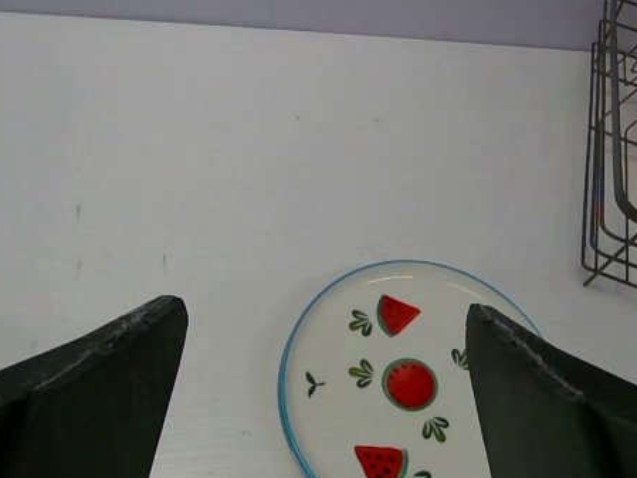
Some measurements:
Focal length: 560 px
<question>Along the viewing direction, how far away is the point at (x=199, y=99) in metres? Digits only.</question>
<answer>0.559</answer>
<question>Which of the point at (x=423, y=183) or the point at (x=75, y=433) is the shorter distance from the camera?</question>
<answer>point at (x=75, y=433)</answer>
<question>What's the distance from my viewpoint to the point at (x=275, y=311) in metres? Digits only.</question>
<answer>0.433</answer>
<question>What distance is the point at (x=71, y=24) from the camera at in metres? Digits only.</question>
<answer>0.602</answer>
